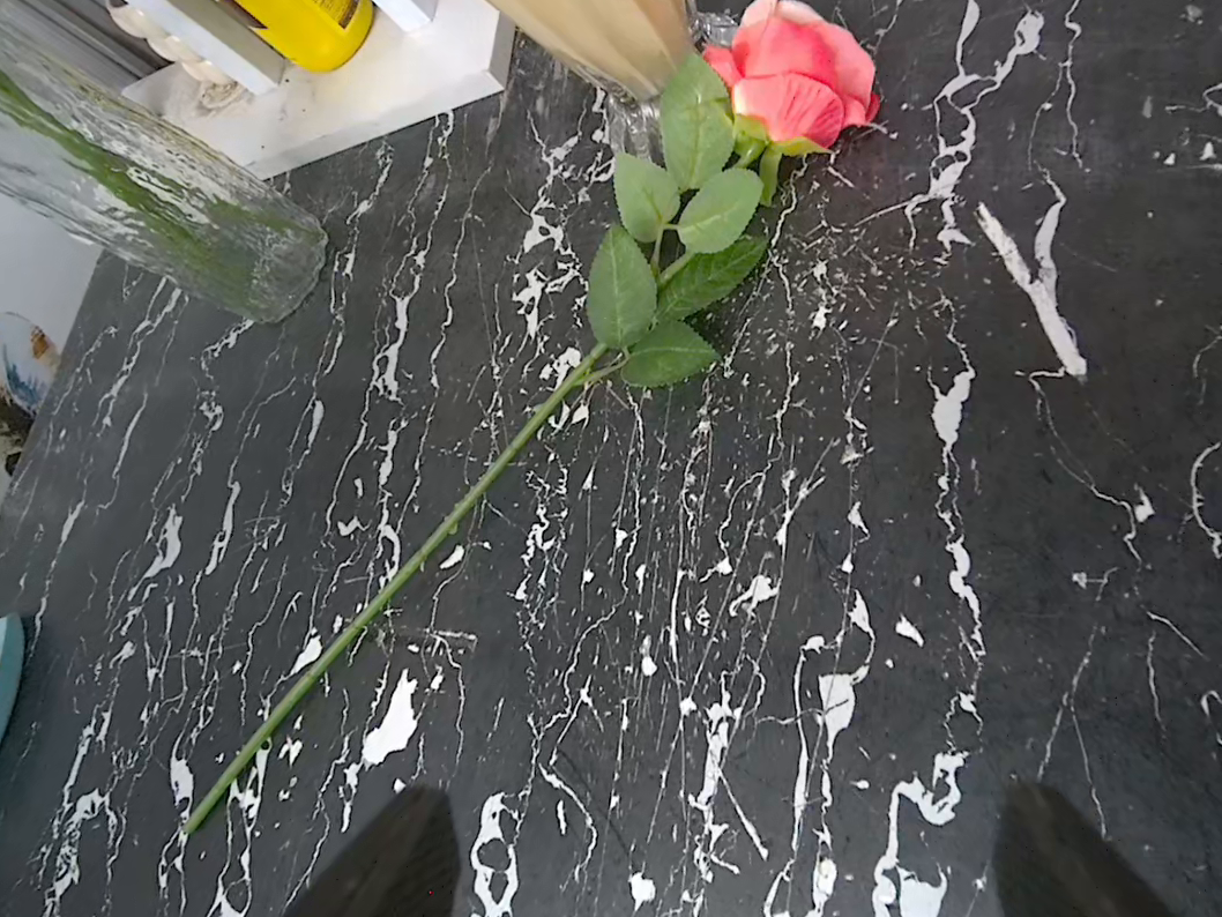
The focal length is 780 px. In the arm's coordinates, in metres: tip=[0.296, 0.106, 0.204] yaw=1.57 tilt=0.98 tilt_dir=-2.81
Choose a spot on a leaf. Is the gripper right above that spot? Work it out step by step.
Leaf: pixel (625, 297)
Where the gripper would land: (1000, 794)
Offset right in the picture ≈ -0.140 m
Offset up in the picture ≈ 0.192 m
Picture right, in the arm's axes = (cos(yaw), sin(yaw)) = (cos(1.57), sin(1.57)) = (0.001, 1.000)
Picture up, in the arm's axes = (-sin(yaw), cos(yaw)) = (-1.000, 0.001)
Move = offset right · picture right + offset up · picture up = -0.140 · (0.001, 1.000) + 0.192 · (-1.000, 0.001) = (-0.192, -0.140) m
New position = tip + move = (0.296, 0.106) + (-0.192, -0.140) = (0.104, -0.034) m
Length of the move = √((-0.192)² + (-0.140)²) = 0.238 m
Lined up (within 0.02 m)? 0.238 ≥ 0.02, so no
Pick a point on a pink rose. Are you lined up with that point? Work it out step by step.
Pink rose: pixel (795, 66)
Where the gripper would land: (1000, 794)
Offset right in the picture ≈ -0.043 m
Offset up in the picture ≈ 0.260 m
Picture right, in the arm's axes = (cos(yaw), sin(yaw)) = (cos(1.57), sin(1.57)) = (0.001, 1.000)
Picture up, in the arm's axes = (-sin(yaw), cos(yaw)) = (-1.000, 0.001)
Move = offset right · picture right + offset up · picture up = -0.043 · (0.001, 1.000) + 0.260 · (-1.000, 0.001) = (-0.260, -0.043) m
New position = tip + move = (0.296, 0.106) + (-0.260, -0.043) = (0.036, 0.063) m
Length of the move = √((-0.260)² + (-0.043)²) = 0.264 m
Lined up (within 0.02 m)? 0.264 ≥ 0.02, so no
